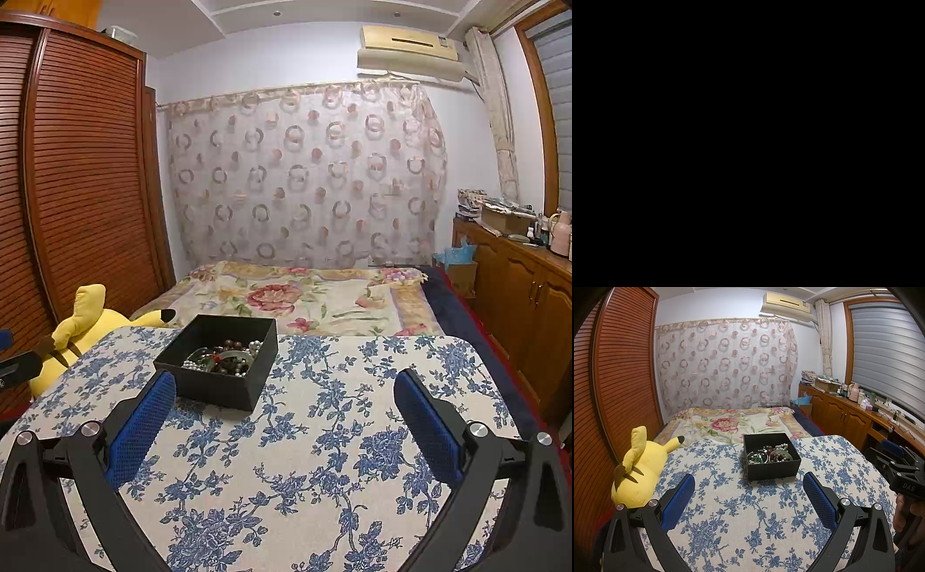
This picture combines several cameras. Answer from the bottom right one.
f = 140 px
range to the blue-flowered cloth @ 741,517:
23.3 cm
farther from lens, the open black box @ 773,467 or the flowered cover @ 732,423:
The flowered cover
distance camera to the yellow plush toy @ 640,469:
43.2 cm
